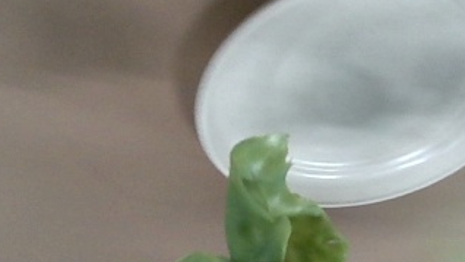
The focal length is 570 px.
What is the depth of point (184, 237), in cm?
45.1
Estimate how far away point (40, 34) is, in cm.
29.2
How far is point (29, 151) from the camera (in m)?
0.35
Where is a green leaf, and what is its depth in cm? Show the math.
Position in the image: (274, 226)
Edges: (228, 247), (308, 200)
Size in the image = √((308 − 228)² + (247 − 200)²) = 93 px
Actual size ≈ 2.7 cm
Depth = focal length × actual size / size in the image = 570 × 2.7 / 93 = 16.5 cm
